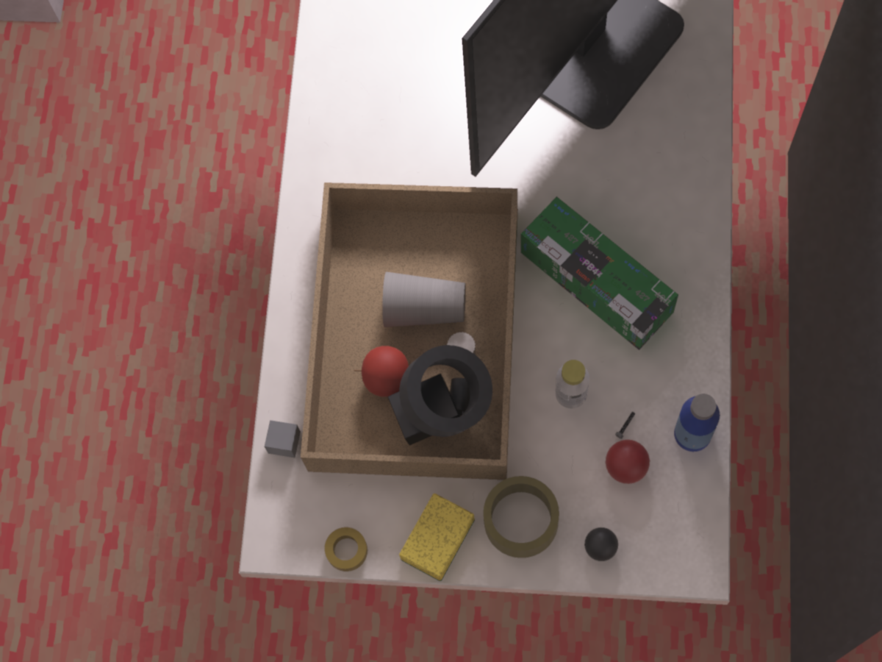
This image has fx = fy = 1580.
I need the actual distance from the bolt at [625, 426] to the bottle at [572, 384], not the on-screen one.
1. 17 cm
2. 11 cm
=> 2
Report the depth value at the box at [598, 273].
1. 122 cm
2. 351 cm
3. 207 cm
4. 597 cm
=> 3
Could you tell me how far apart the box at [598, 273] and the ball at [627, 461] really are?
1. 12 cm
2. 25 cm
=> 2
